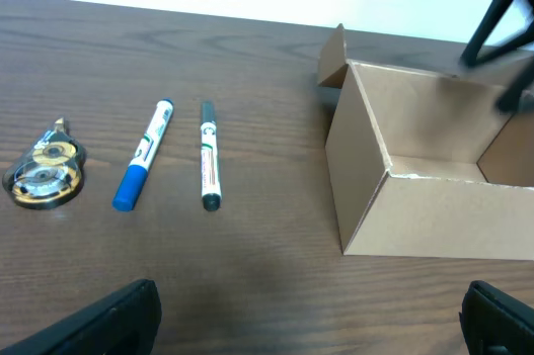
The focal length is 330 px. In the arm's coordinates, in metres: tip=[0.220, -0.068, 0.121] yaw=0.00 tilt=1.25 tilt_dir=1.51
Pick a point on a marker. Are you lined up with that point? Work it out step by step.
Marker: pixel (136, 175)
Going straight down, the gripper lands: below the picture
Error right in the picture ≈ -0.118 m
Error up in the picture ≈ 0.148 m
Picture right, in the arm's axes = (cos(yaw), sin(yaw)) = (cos(0.00), sin(0.00)) = (1.000, 0.000)
Picture up, in the arm's axes = (-sin(yaw), cos(yaw)) = (0.000, 1.000)
Move = error right × picture right + error up × picture up = -0.118 × (1.000, 0.000) + 0.148 × (0.000, 1.000) = (-0.118, 0.148) m
Goal = tip + move = (0.220, -0.068) + (-0.118, 0.148) = (0.102, 0.080) m
Distance to move = √((-0.118)² + 0.148²) = 0.189 m
Lined up (within 0.02 m)? 0.189 ≥ 0.02, so no
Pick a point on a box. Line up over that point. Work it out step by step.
Box: pixel (424, 153)
Going straight down, the gripper lands: below the picture
Error right in the picture ≈ 0.157 m
Error up in the picture ≈ 0.244 m
Picture right, in the arm's axes = (cos(yaw), sin(yaw)) = (cos(0.00), sin(0.00)) = (1.000, 0.000)
Picture up, in the arm's axes = (-sin(yaw), cos(yaw)) = (0.000, 1.000)
Move = error right × picture right + error up × picture up = 0.157 × (1.000, 0.000) + 0.244 × (0.000, 1.000) = (0.157, 0.244) m
Goal = tip + move = (0.220, -0.068) + (0.157, 0.244) = (0.377, 0.176) m
Distance to move = √(0.157² + 0.244²) = 0.290 m
Lined up already (within 0.02 m)? 0.290 ≥ 0.02, so no
